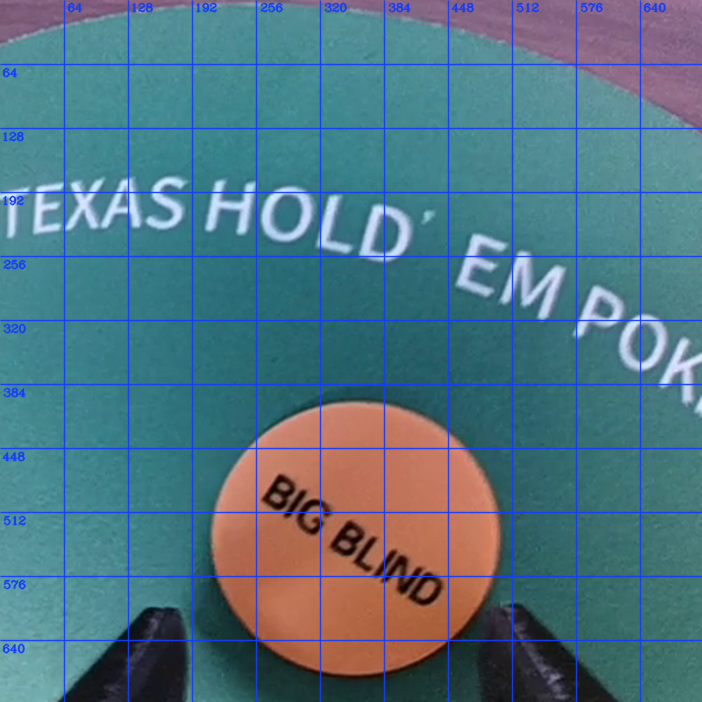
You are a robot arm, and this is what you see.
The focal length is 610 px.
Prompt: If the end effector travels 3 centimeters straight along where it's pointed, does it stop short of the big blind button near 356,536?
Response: no

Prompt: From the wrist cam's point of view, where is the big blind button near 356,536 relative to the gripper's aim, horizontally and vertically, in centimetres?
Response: right: 0.4 centimeters, then up: 1.3 centimeters

